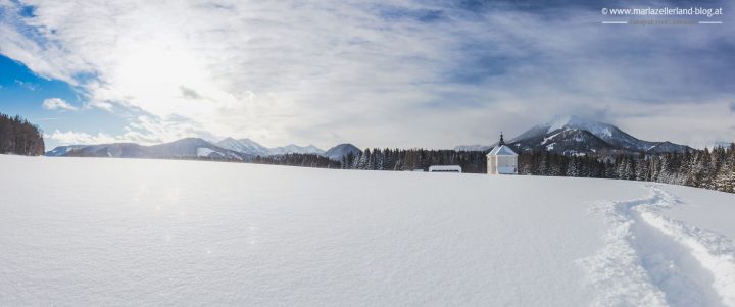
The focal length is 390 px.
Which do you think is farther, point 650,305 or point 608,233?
point 608,233

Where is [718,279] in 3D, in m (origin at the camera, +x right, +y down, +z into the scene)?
(7.55, 2.73, 8.48)

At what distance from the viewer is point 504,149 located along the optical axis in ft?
211

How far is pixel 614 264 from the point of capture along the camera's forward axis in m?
9.00

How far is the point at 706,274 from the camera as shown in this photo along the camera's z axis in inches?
352

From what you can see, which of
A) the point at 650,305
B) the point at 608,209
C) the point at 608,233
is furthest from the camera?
the point at 608,209

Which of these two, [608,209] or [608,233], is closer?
[608,233]

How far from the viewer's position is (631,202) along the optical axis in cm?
1905

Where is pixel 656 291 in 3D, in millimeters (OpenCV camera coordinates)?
(5700, 2714, 7750)

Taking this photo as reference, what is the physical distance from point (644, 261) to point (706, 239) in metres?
3.03

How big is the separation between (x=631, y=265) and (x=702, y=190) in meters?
30.4

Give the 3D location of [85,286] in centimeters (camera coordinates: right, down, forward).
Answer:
(-489, 230, 682)

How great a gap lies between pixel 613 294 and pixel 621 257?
2519 mm

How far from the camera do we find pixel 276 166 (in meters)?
56.6

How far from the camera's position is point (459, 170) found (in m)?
73.9

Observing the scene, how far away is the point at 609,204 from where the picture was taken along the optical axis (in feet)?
57.1

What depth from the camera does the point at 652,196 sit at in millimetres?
22656

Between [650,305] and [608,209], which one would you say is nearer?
[650,305]

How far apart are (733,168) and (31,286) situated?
10095cm

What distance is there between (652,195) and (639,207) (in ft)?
23.7

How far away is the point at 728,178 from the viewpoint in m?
73.1

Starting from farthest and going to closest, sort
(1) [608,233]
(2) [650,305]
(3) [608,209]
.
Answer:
(3) [608,209]
(1) [608,233]
(2) [650,305]

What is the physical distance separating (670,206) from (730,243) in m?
8.97
